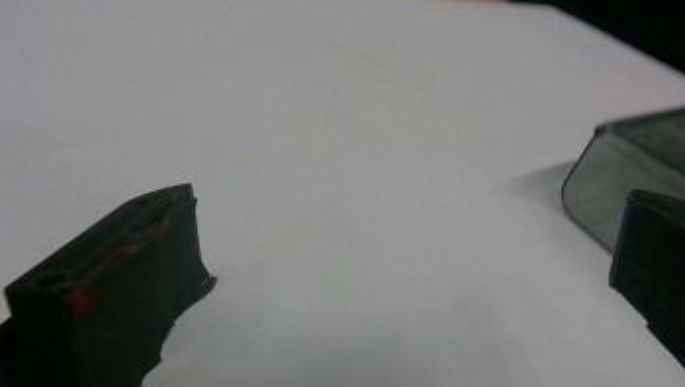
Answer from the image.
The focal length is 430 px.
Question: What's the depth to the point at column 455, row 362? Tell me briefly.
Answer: Looks like 14.1 centimeters.

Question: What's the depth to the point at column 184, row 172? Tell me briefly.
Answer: Looks like 18.5 centimeters.

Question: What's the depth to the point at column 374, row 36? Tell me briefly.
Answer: Looks like 35.9 centimeters.

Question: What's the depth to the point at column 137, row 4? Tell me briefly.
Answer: Looks like 30.6 centimeters.

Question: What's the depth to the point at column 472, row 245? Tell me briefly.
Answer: Looks like 18.6 centimeters.

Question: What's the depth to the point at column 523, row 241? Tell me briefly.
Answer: Looks like 19.5 centimeters.

